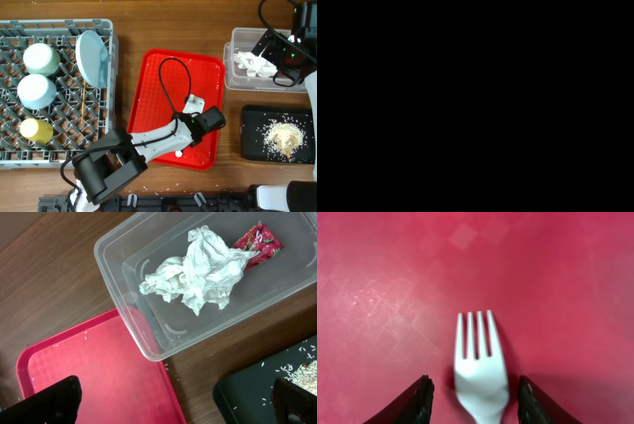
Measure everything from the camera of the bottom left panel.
- sideways move needed to align with the red wrapper near (258, 243)? Round it. Reply in plain English.
- Close to 0.13 meters right.
- Give me the range from the camera to the red wrapper near (258, 243). Round it. Reply in plain English.
- That's 0.31 meters.
- From the hand camera, give the red wrapper near (258, 243)'s vertical offset from the gripper centerline. Round it. Reply in plain English.
- Just 0.04 meters up.
